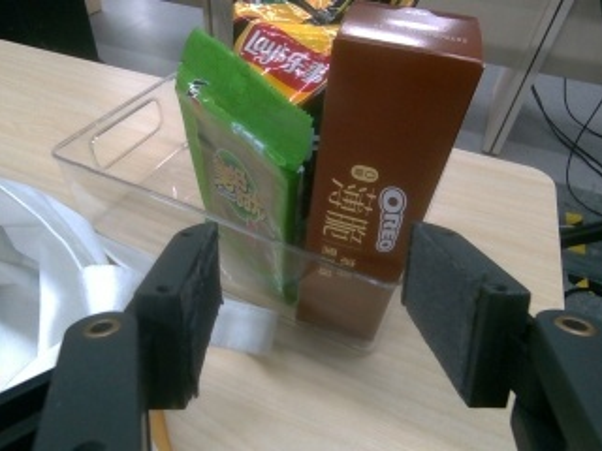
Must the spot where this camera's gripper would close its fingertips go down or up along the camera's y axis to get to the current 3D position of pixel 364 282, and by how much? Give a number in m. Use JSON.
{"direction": "down", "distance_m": 0.024}

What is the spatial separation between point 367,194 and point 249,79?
0.082m

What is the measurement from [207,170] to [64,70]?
0.402 metres

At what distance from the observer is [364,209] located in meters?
0.194

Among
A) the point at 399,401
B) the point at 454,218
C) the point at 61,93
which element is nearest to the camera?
the point at 399,401

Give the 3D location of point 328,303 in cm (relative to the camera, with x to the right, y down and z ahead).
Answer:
(1.6, 4.7, 24.9)

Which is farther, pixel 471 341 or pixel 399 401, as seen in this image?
pixel 399 401

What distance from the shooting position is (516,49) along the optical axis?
1.313m

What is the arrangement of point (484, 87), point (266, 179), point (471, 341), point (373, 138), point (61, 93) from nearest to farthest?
point (471, 341) < point (373, 138) < point (266, 179) < point (61, 93) < point (484, 87)

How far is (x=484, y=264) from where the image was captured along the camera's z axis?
0.261 ft

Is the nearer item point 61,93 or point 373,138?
point 373,138

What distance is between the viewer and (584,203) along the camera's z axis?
4.530 ft

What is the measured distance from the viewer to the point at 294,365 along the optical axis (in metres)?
0.262

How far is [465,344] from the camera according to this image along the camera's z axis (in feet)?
0.252

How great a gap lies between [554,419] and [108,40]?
243.0cm

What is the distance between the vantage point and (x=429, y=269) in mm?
91

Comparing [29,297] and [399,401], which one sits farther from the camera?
[29,297]

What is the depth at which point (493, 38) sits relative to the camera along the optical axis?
4.307 feet

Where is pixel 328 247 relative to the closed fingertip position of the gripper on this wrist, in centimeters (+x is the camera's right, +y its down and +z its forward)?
(1.2, 0.5, 10.6)

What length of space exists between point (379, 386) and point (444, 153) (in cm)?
15.8

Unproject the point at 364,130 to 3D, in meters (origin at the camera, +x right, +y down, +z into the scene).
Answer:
(0.025, -0.038, 0.167)

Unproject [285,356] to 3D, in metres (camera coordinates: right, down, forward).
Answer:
(-0.011, 0.085, 0.267)

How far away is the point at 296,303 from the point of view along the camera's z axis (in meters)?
0.267

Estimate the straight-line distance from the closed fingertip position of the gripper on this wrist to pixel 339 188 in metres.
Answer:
0.083

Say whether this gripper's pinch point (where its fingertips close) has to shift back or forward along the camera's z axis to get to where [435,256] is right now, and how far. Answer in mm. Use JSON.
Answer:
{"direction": "back", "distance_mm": 25}

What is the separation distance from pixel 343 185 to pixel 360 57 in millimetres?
58

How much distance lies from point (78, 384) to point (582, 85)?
2304 millimetres
